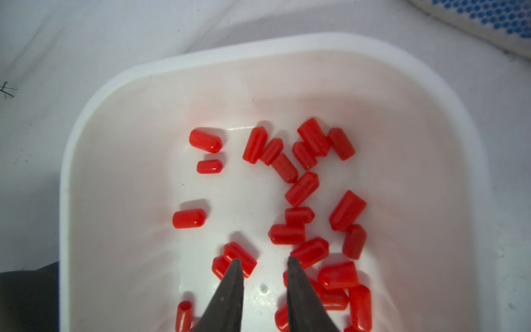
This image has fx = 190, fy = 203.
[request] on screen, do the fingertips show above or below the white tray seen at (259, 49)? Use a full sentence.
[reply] The fingertips appear below the white tray seen at (259, 49) in the photo.
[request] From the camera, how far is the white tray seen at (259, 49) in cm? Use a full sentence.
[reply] The white tray seen at (259, 49) is at a depth of 7.0 centimeters.
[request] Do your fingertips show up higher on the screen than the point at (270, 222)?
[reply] No.
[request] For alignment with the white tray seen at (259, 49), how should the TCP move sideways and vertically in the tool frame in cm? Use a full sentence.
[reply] To point right at the white tray seen at (259, 49), I need to shift 0.2 centimeters to the left and 9.2 centimeters up.
